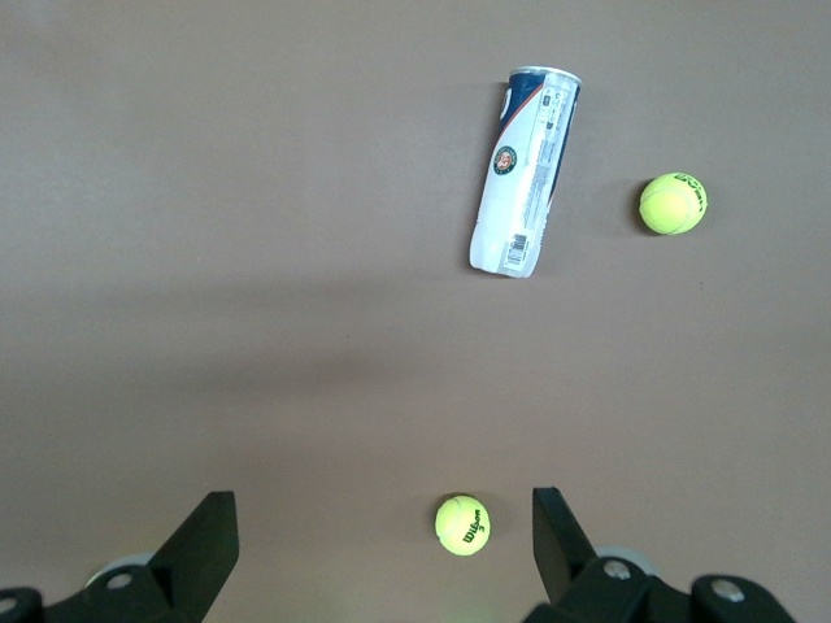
Quick one: is the tennis can leftward of the tool tip? No
Estimate how much forward motion is left before the fingertips come level with the tennis can. In millimeters, please. About 373 millimetres
